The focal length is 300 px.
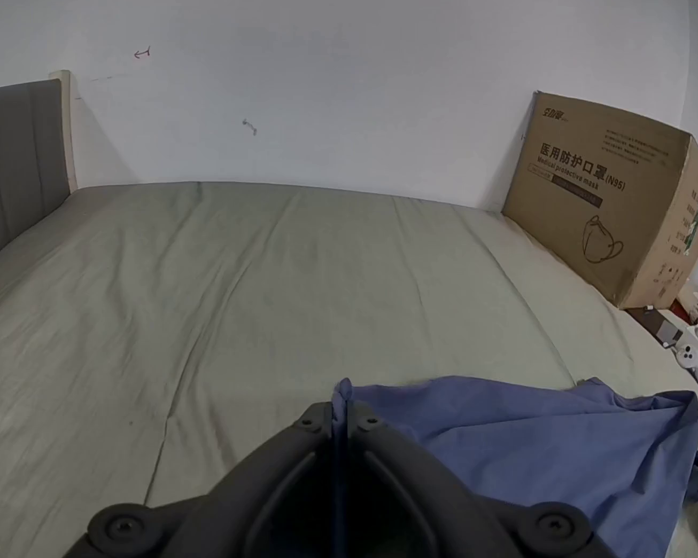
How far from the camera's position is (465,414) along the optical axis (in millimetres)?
267

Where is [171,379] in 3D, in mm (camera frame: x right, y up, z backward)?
(-175, -101, -258)

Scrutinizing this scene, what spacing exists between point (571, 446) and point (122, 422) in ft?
1.46

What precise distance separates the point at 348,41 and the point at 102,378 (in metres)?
0.91

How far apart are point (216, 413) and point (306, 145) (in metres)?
0.77

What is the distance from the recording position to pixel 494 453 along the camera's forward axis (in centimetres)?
23.0

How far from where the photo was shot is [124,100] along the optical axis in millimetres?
603

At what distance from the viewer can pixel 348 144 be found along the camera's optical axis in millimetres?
838

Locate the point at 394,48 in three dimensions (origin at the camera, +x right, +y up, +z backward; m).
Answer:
(0.134, 0.654, -0.699)

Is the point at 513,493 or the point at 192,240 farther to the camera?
the point at 192,240

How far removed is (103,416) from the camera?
0.663 ft

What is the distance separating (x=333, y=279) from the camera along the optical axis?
0.46 meters

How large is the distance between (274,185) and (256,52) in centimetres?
38.6

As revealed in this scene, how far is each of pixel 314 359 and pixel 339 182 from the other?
2.263ft

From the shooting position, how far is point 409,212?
810mm

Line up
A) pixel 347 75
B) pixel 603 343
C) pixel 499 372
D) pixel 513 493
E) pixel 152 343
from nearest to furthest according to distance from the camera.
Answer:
pixel 513 493 → pixel 152 343 → pixel 499 372 → pixel 603 343 → pixel 347 75

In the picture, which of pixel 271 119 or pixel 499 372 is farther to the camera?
pixel 271 119

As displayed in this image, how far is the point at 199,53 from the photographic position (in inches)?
23.59

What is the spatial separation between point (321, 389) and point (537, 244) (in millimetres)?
846

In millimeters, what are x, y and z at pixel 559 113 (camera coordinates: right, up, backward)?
(695, 542, -749)

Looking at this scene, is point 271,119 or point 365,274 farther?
point 271,119

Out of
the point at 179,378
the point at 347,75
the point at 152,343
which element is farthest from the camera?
the point at 347,75

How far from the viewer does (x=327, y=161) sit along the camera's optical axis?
0.85 metres
